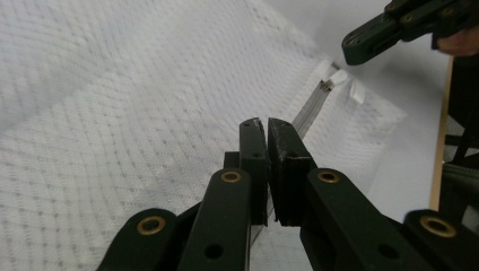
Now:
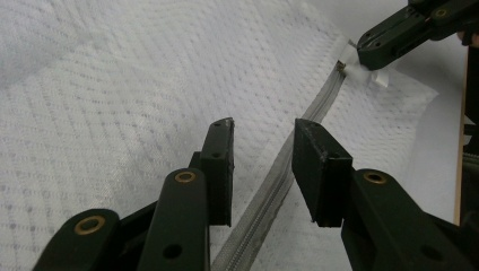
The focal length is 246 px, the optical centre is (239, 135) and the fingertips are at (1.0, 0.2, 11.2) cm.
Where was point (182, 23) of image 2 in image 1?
[189, 48]
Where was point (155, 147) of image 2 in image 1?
[169, 154]
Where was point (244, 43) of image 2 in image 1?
[243, 66]
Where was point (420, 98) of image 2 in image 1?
[392, 118]
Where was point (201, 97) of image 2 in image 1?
[207, 111]
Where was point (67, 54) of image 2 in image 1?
[96, 79]
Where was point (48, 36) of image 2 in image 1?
[82, 65]
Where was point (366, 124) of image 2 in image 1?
[344, 138]
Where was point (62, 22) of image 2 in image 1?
[93, 53]
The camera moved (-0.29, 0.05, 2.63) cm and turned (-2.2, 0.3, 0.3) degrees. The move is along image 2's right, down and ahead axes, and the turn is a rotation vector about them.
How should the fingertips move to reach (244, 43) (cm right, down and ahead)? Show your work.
Same point in image 1: (243, 66)
Lens distortion: small
With the camera's turn undone = (243, 66) rotated by (2.2, -0.3, -0.3) degrees = (241, 56)
Disparity in y = 56 - 43 = 13 px
Pixels from centre = 56 - 135 = -79 px
Depth = (focal length * move down - pixels from centre * move ahead) / disparity = (246 * 0.05 - (-79) * 2.63) / 13 = (12.3 - (-207.77)) / 13 = 220.07 / 13 = 16.9 cm
Right of the camera = (x - centre x) * depth / focal length = (244 - 239) * 16.9 / 246 = 0.3 cm
Down from the camera = (y - centre y) * depth / focal length = (43 - 135) * 16.9 / 246 = -6.3 cm
From the fingertips = (right, down, depth) - fingertips = (0.3, -6.3, 16.9) - (1.0, 0.2, 11.2) = (-0.7, -6.5, 5.7) cm
Would the fingertips close on that exact spot? no
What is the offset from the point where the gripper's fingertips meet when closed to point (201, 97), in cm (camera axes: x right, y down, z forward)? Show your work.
Same point in image 1: (207, 111)
Lens distortion: small
With the camera's turn undone = (207, 111) rotated by (2.2, -0.3, -0.3) degrees = (205, 102)
Disparity in y = 102 - 97 = 5 px, too small to triangulate
Estimated depth ≈ 14.1 cm
Right of the camera = (x - centre x) * depth / focal length = (201 - 239) * 14.1 / 246 = -2.2 cm
Down from the camera = (y - centre y) * depth / focal length = (97 - 135) * 14.1 / 246 = -2.2 cm
From the fingertips = (right, down, depth) - fingertips = (-2.2, -2.2, 14.1) - (1.0, 0.2, 11.2) = (-3.2, -2.4, 2.9) cm
Would the fingertips close on that exact spot? no
